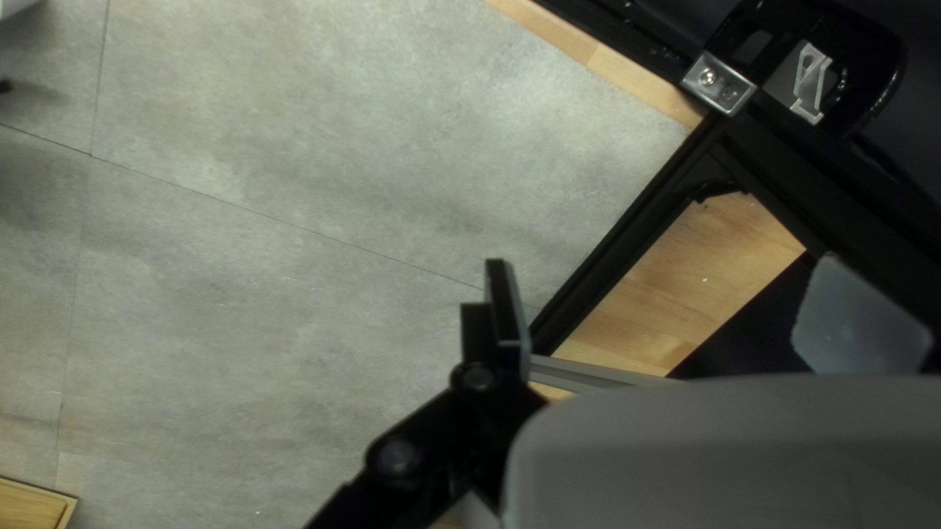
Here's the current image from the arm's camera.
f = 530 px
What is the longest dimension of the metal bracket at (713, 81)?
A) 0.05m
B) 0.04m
B
